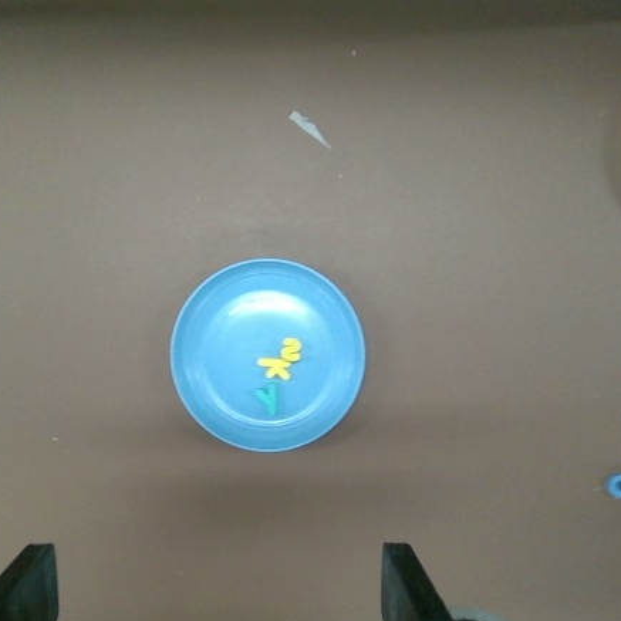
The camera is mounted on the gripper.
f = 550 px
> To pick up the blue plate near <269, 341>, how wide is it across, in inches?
7.8 in.
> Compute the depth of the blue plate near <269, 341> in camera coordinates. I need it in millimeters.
577 mm.
